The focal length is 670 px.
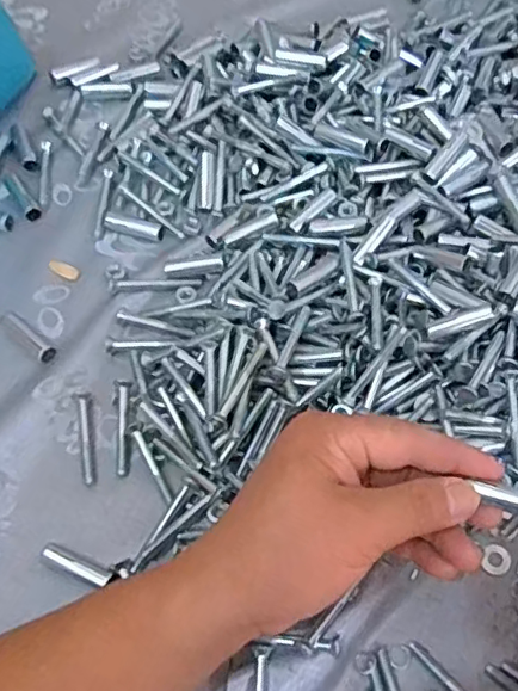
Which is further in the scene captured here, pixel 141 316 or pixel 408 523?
pixel 141 316

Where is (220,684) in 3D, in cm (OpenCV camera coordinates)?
(-1.8, 16.6, 32.3)

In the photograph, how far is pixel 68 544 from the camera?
0.369 metres

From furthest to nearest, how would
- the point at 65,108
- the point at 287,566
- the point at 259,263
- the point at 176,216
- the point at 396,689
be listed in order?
the point at 65,108
the point at 176,216
the point at 259,263
the point at 396,689
the point at 287,566

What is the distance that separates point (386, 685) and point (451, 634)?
4.3cm

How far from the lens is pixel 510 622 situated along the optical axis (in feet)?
1.068

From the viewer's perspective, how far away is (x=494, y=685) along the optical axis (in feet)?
1.016

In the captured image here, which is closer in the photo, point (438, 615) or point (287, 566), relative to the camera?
point (287, 566)

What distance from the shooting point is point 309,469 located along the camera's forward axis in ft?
0.894

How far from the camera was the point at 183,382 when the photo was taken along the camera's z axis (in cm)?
38.9

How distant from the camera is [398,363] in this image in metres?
0.385

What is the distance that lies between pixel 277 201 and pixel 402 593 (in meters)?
0.272

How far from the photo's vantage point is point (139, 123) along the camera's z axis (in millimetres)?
525

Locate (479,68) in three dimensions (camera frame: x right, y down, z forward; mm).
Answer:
(171, -212, 511)

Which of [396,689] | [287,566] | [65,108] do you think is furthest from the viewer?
[65,108]

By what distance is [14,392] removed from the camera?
415 mm

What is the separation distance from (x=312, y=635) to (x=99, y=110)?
414 mm

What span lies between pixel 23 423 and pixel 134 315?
0.303 ft

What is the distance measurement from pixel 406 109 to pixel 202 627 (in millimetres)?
388

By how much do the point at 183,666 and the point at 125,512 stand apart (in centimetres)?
12.1

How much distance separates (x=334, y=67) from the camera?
0.512m

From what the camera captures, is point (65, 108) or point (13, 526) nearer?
point (13, 526)

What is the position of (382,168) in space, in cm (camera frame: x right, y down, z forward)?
(8.7, -12.2, 46.7)
